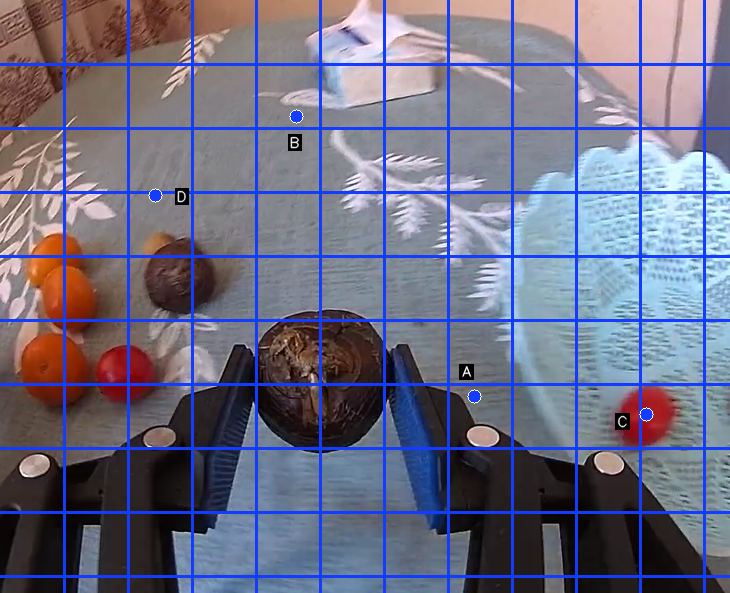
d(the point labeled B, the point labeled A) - 0.29 m
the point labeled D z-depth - 0.30 m
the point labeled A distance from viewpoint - 0.18 m
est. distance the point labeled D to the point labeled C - 0.34 m
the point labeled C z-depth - 0.15 m
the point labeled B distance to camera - 0.35 m
